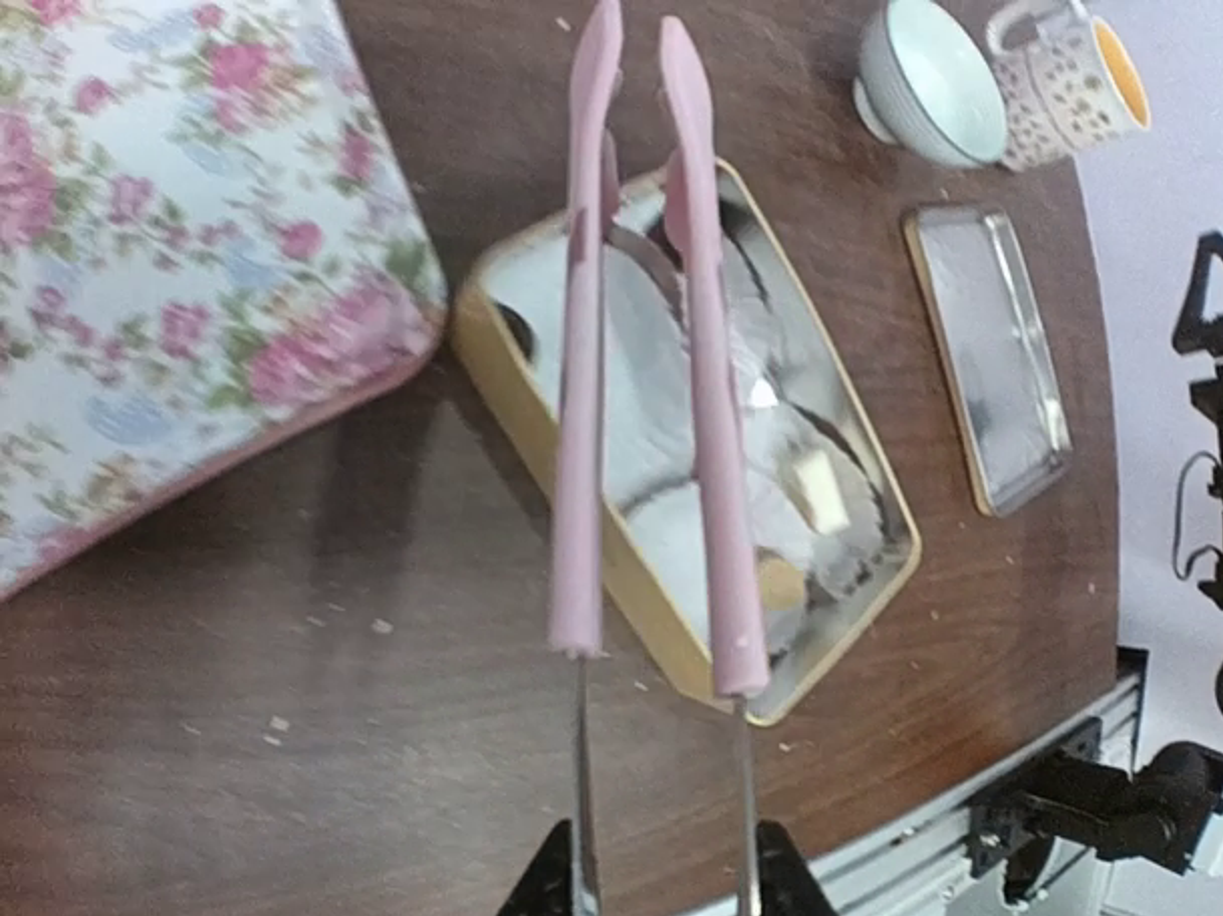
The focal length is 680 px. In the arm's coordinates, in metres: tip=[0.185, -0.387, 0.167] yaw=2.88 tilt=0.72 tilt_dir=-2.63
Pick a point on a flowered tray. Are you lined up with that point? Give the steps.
Flowered tray: pixel (181, 262)
Where the gripper would land if it went straight down: (433, 670)
Offset right in the picture ≈ -0.097 m
Offset up in the picture ≈ 0.135 m
Picture right, in the arm's axes = (cos(yaw), sin(yaw)) = (cos(2.88), sin(2.88)) = (-0.966, 0.259)
Picture up, in the arm's axes = (-sin(yaw), cos(yaw)) = (-0.259, -0.966)
Move = offset right * picture right + offset up * picture up = -0.097 * (-0.966, 0.259) + 0.135 * (-0.259, -0.966) = (0.059, -0.156) m
Target = tip + move = (0.185, -0.387) + (0.059, -0.156) = (0.244, -0.543) m
Length of the move = sqrt(0.059^2 + (-0.156)^2) = 0.167 m
Lined up (within 0.02 m)? 0.167 >= 0.02, so no
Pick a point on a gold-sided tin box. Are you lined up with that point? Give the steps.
Gold-sided tin box: pixel (653, 603)
Where the gripper would land if it went straight down: (433, 670)
Offset right in the picture ≈ 0.068 m
Offset up in the picture ≈ 0.025 m
Picture right, in the arm's axes = (cos(yaw), sin(yaw)) = (cos(2.88), sin(2.88)) = (-0.966, 0.259)
Picture up, in the arm's axes = (-sin(yaw), cos(yaw)) = (-0.259, -0.966)
Move = offset right * picture right + offset up * picture up = 0.068 * (-0.966, 0.259) + 0.025 * (-0.259, -0.966) = (-0.072, -0.007) m
Target = tip + move = (0.185, -0.387) + (-0.072, -0.007) = (0.113, -0.394) m
Length of the move = sqrt((-0.072)^2 + (-0.007)^2) = 0.072 m
Lined up (within 0.02 m)? 0.072 >= 0.02, so no
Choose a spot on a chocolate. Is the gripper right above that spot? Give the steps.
Chocolate: pixel (814, 489)
Where the gripper would land if it went straight down: (433, 670)
Offset right in the picture ≈ 0.156 m
Offset up in the picture ≈ 0.070 m
Picture right, in the arm's axes = (cos(yaw), sin(yaw)) = (cos(2.88), sin(2.88)) = (-0.966, 0.259)
Picture up, in the arm's axes = (-sin(yaw), cos(yaw)) = (-0.259, -0.966)
Move = offset right * picture right + offset up * picture up = 0.156 * (-0.966, 0.259) + 0.070 * (-0.259, -0.966) = (-0.169, -0.027) m
Target = tip + move = (0.185, -0.387) + (-0.169, -0.027) = (0.016, -0.414) m
Length of the move = sqrt((-0.169)^2 + (-0.027)^2) = 0.171 m
Lined up (within 0.02 m)? 0.171 >= 0.02, so no
